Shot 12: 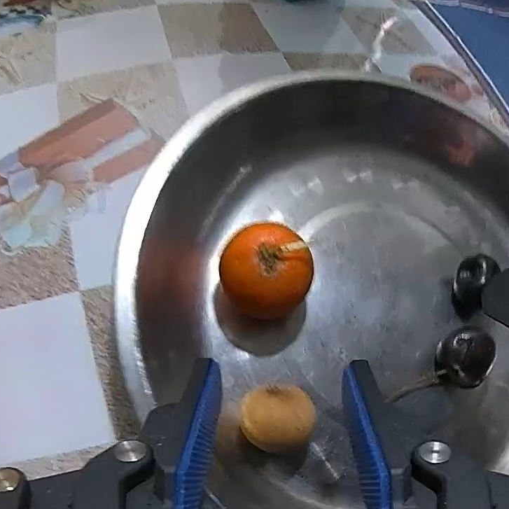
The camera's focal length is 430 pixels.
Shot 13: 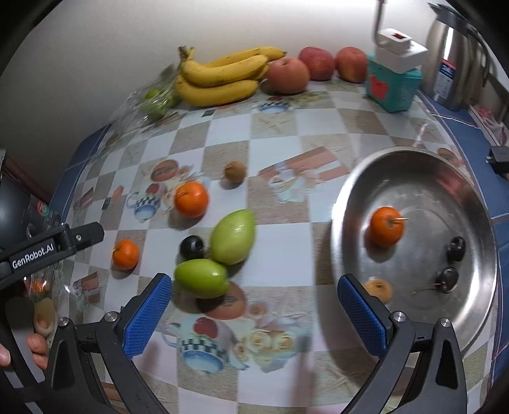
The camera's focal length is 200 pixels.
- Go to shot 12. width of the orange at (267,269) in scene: 3.4cm
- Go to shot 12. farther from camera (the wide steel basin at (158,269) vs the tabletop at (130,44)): the tabletop
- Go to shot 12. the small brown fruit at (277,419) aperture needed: 2.7cm
